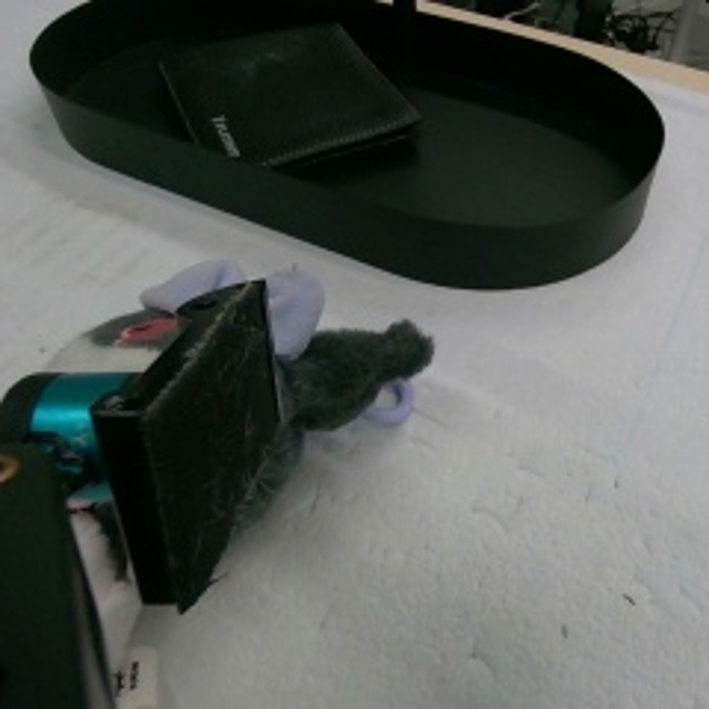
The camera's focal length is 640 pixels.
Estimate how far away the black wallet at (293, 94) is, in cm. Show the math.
Physical span: about 9.0 cm
Edges: (186, 121), (378, 73)
Span in pixels = sqrt((378 - 186)^2 + (121 - 73)^2) = 198 px
Depth = focal length * physical span / span in pixels = 640 * 9.0 / 198 = 29.1 cm
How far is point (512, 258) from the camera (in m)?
0.226
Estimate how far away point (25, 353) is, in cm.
20.9
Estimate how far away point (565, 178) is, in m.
0.284
